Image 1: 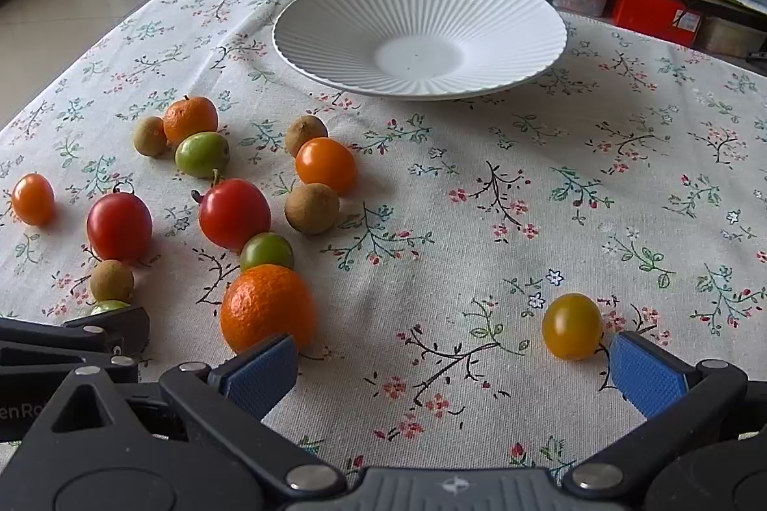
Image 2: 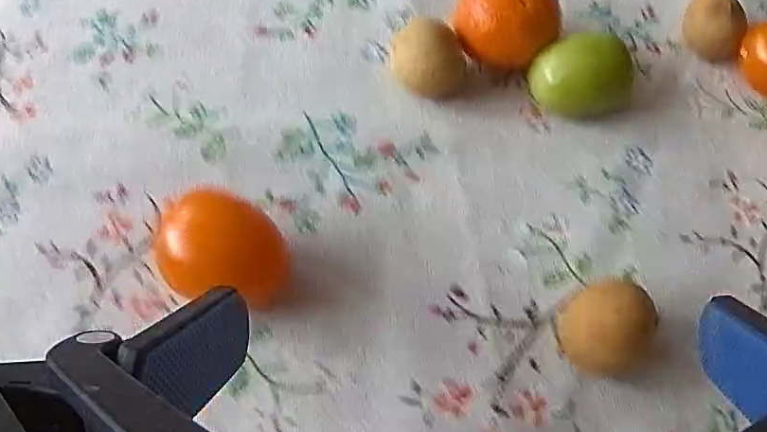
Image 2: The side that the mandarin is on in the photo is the right.
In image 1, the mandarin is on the left.
